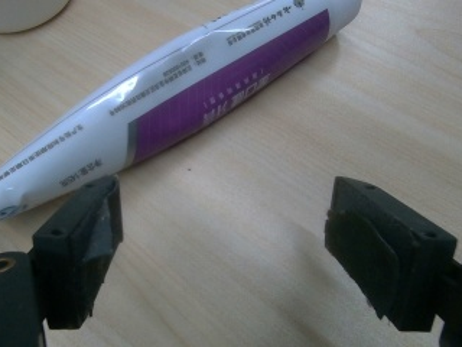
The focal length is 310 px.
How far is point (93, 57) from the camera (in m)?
0.172
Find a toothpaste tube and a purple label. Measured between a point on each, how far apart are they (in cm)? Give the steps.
Toothpaste tube: pixel (191, 81), depth: about 12.6 cm
Purple label: pixel (212, 97), depth: about 13.1 cm
Gap in the image plane: about 1.0 cm
Depth gap = 13.1 - 12.6 = 0.5 cm
Straight-line distance = sqrt(gap in the image plane^2 + depth gap^2) = sqrt(1.0^2 + 0.5^2) = 1.1 cm
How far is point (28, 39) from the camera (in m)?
0.182
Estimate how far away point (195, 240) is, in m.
0.125
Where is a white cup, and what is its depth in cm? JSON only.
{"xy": [2, 16], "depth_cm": 17.3}
